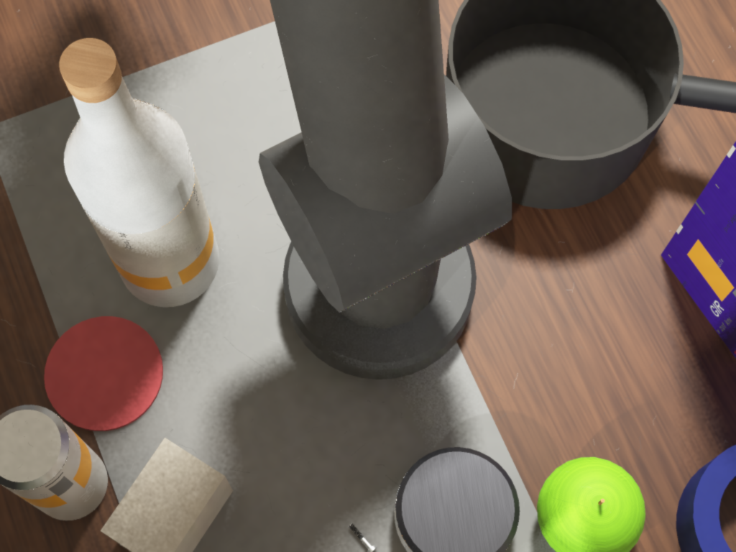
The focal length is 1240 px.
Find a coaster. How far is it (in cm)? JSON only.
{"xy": [103, 374], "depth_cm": 90.6}
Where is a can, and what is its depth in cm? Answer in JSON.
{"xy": [456, 504], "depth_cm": 84.6}
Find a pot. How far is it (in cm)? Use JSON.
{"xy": [573, 89], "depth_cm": 98.9}
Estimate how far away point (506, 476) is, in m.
0.855
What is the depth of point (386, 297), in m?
0.820
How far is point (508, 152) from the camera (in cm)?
88.5
